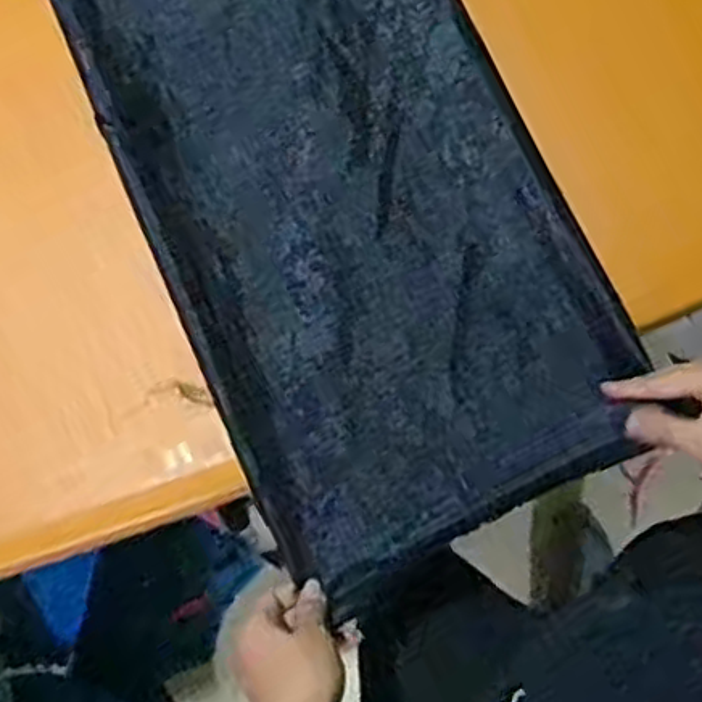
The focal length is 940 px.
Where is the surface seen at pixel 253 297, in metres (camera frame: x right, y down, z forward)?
(-0.066, -0.039, 0.655)

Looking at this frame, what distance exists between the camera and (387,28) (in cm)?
69.4

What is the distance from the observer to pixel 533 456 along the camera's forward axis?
2.067ft

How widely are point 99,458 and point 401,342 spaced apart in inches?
9.31

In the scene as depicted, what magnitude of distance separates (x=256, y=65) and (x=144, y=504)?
0.336 meters

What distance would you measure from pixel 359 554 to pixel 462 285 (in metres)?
0.189

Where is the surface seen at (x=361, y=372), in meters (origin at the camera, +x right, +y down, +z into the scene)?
(0.008, 0.013, 0.647)

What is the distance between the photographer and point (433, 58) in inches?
26.71

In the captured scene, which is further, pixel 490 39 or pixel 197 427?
pixel 490 39

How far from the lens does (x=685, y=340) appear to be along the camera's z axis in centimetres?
134.7

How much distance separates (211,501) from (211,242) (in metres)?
0.195

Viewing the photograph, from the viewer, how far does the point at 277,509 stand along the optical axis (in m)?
0.630

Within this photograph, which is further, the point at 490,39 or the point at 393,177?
the point at 490,39

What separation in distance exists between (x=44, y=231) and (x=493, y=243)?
33.6 cm

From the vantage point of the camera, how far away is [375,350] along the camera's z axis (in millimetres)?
649

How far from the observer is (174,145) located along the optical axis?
2.243 ft

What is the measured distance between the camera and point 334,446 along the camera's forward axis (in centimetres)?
64.0

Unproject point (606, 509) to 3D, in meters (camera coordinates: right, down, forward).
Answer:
(0.359, 0.217, 1.332)

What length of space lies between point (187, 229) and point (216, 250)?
0.027 m

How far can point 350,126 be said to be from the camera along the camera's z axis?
0.683 m
